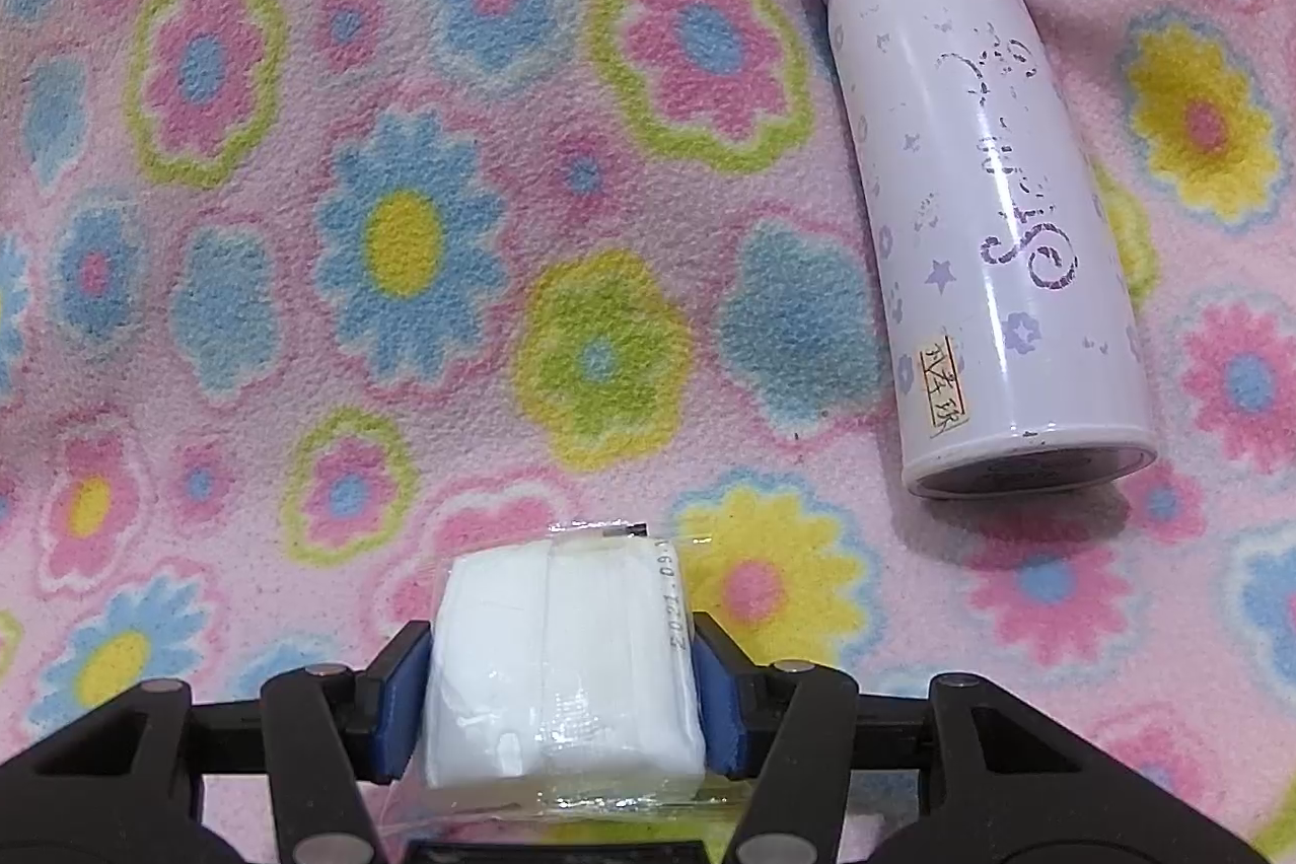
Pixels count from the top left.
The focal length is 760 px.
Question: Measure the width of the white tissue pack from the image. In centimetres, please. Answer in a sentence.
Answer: Width-wise, the white tissue pack comes in at 4.3 cm.

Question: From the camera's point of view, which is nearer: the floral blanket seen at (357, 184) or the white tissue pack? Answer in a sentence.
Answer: Between the floral blanket and the white tissue pack, the one closer to the camera is the white tissue pack.

